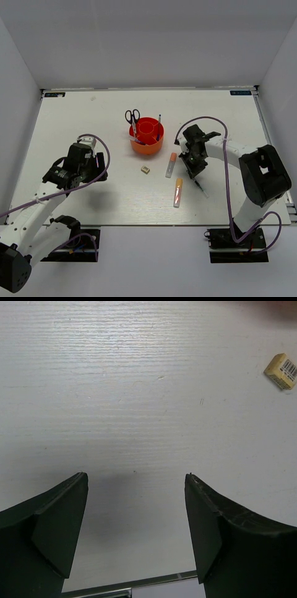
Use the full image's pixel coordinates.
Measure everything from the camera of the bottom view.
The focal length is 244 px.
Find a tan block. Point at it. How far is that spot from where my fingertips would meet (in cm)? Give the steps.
Where the fingertips would meet: at (135, 479), depth: about 14.9 cm
Tan block: at (285, 371), depth: about 24.3 cm
Forward = object depth - fingertip depth = 24.3 - 14.9 = 9.4 cm
Right of the fingertips: about 14.8 cm
Down from the fingertips: about -9.8 cm
Total distance = sqrt(forward^2 + right^2 + down^2) = sqrt(9.4^2 + 14.8^2 + (-9.8)^2) = 20.1 cm
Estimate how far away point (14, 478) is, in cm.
22.8
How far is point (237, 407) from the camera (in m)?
0.26
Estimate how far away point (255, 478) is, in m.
0.28
